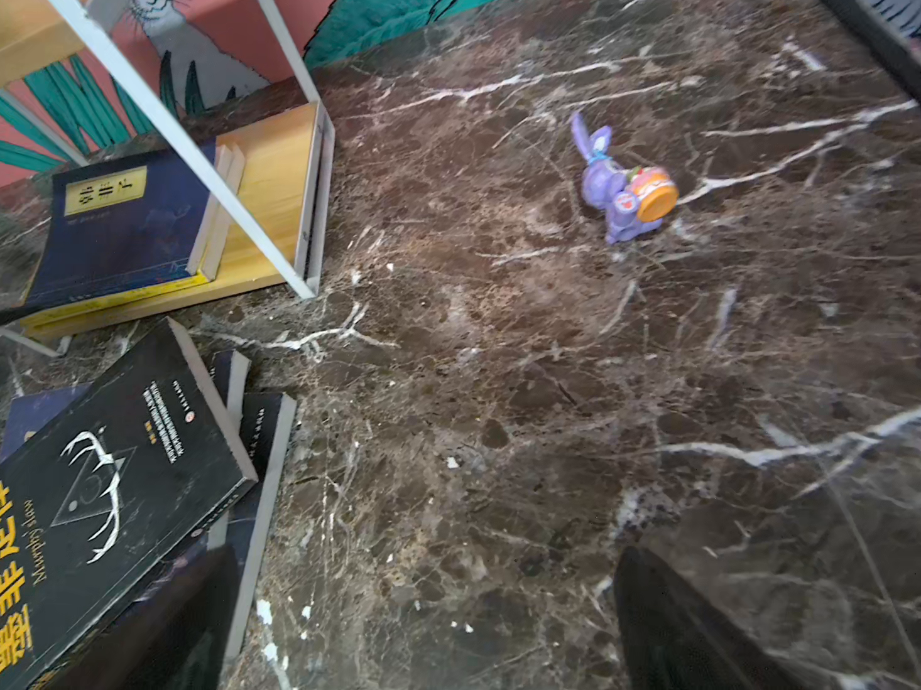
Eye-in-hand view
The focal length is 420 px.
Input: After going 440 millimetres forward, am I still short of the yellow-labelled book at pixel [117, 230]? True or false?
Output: False.
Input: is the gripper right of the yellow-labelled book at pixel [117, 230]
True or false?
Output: True.
